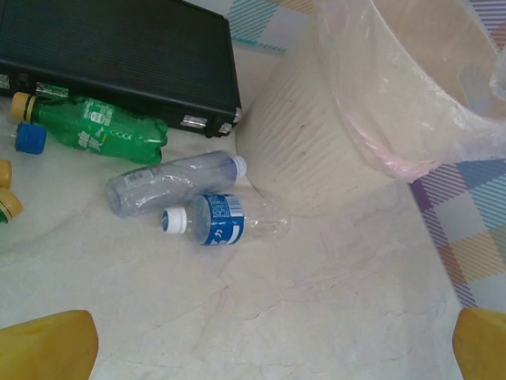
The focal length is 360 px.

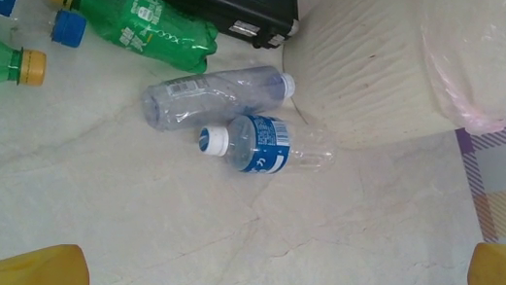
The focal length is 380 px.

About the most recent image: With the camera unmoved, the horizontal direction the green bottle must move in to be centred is right.
